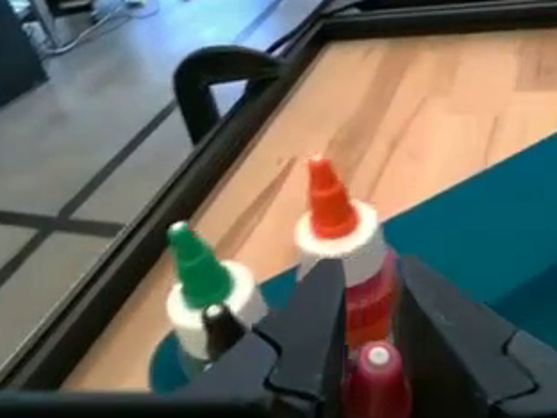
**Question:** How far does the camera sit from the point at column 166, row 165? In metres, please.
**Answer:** About 2.19 meters.

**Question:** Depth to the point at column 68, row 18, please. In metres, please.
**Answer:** About 3.88 meters.

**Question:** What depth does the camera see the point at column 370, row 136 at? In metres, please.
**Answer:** About 0.40 meters.

